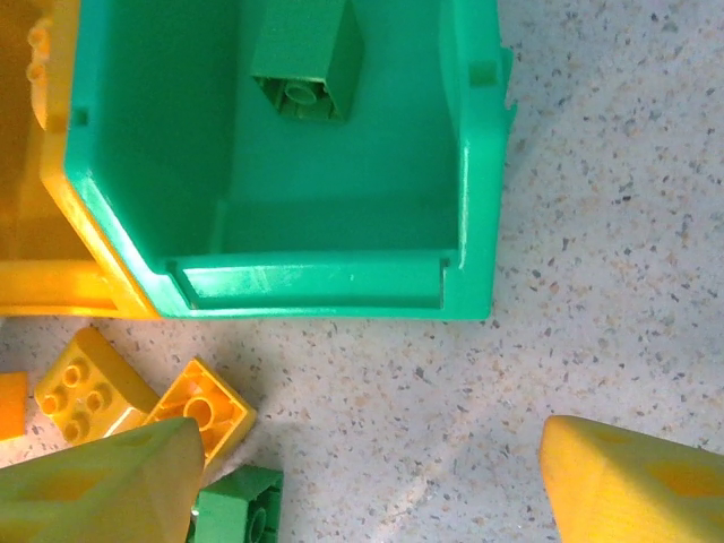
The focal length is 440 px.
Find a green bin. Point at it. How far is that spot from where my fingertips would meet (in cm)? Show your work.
Where the fingertips would meet: at (370, 440), depth ≈ 9.3 cm
Green bin: at (328, 289), depth ≈ 14.8 cm
Forward = object depth - fingertip depth = 14.8 - 9.3 = 5.5 cm
Right of the fingertips ≈ -1.3 cm
Down from the fingertips ≈ -3.0 cm
Total distance = √(forward² + right² + down²) = √(5.5² + (-1.3)² + (-3.0)²) = 6.4 cm
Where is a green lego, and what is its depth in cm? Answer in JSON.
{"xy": [300, 62], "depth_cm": 16.2}
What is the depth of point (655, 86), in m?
0.17
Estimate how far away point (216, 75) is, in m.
0.19
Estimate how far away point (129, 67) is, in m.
0.14
